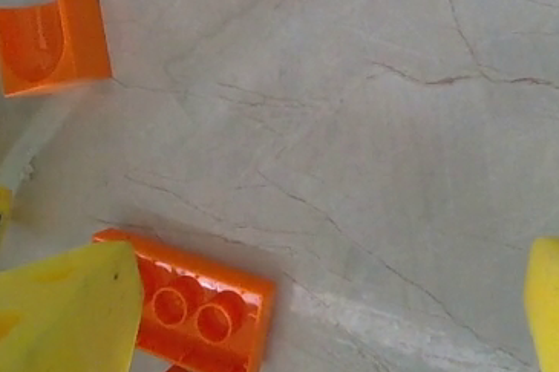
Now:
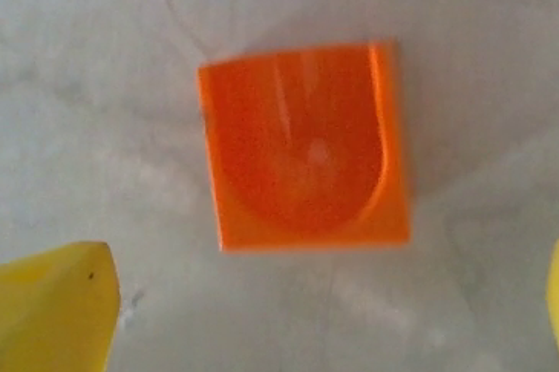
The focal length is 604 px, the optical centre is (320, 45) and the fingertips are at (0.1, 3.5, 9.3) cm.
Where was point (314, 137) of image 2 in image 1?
[41, 37]
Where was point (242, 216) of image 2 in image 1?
[13, 79]
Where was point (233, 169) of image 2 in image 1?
[8, 58]
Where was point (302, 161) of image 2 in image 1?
[37, 49]
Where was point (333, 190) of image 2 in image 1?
[47, 60]
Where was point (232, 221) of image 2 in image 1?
[8, 82]
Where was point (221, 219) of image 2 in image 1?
[3, 82]
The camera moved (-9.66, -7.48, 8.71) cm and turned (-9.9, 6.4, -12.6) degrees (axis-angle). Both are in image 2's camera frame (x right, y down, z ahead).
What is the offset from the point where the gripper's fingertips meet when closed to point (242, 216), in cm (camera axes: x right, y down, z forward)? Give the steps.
Match in image 1: (13, 79)
Lens distortion: small
Corrected for the turn = (13, 79) rotated by (9.9, -6.4, 12.6) degrees = (-71, -108)
Parallax in y = -108 - 216 = -324 px
Pixels from centre = -108 - 45 = -153 px
Depth = (focal length × move down - pixels from centre × move ahead) / parallax = (604 × (-7.48) - (-153) × 8.71) / (-324) = (-4517.92 - (-1332.63)) / (-324) = -3185.29 / (-324) = 9.8 cm
Right of the camera = (x - centre x) × depth / focal length = (242 - 320) × 9.8 / 604 = -1.3 cm
Down from the camera = (y - centre y) × depth / focal length = (216 - 45) × 9.8 / 604 = 2.8 cm
Offset = (right, down, depth) - fingertips = (-1.3, 2.8, 9.8) - (0.1, 3.5, 9.3) = (-1.4, -0.7, 0.5) cm
Is that point where the fingertips would close? maybe
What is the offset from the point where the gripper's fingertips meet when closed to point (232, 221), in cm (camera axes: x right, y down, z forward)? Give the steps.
Match in image 1: (8, 82)
Lens distortion: small
Corrected for the turn = (8, 82) rotated by (9.9, -6.4, 12.6) degrees = (-77, -106)
Parallax in y = -106 - 221 = -327 px
Pixels from centre = -106 - 45 = -151 px
Depth = (focal length × move down - pixels from centre × move ahead) / parallax = (604 × (-7.48) - (-151) × 8.71) / (-327) = (-4517.92 - (-1315.21)) / (-327) = -3202.71 / (-327) = 9.8 cm
Right of the camera = (x - centre x) × depth / focal length = (232 - 320) × 9.8 / 604 = -1.4 cm
Down from the camera = (y - centre y) × depth / focal length = (221 - 45) × 9.8 / 604 = 2.9 cm
Offset = (right, down, depth) - fingertips = (-1.4, 2.9, 9.8) - (0.1, 3.5, 9.3) = (-1.5, -0.6, 0.5) cm
Is that point where the fingertips would close? maybe
